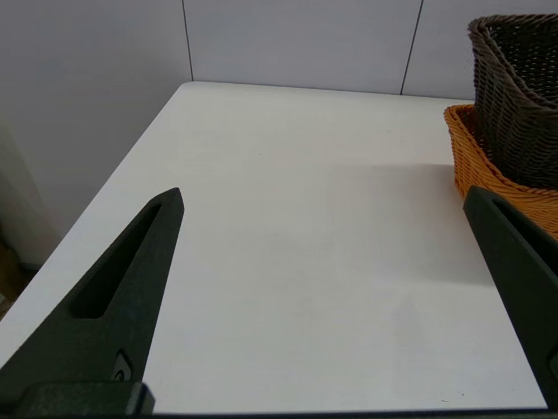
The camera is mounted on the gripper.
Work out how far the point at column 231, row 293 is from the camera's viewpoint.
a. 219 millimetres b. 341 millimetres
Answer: b
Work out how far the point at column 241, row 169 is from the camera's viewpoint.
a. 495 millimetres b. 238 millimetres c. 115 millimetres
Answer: a
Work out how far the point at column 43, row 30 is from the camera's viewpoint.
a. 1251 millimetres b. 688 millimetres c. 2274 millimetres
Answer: b
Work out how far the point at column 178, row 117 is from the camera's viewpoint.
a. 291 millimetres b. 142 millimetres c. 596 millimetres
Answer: c
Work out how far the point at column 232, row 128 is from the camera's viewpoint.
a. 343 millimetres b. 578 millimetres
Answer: b
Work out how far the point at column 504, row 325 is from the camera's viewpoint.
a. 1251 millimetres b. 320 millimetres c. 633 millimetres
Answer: b
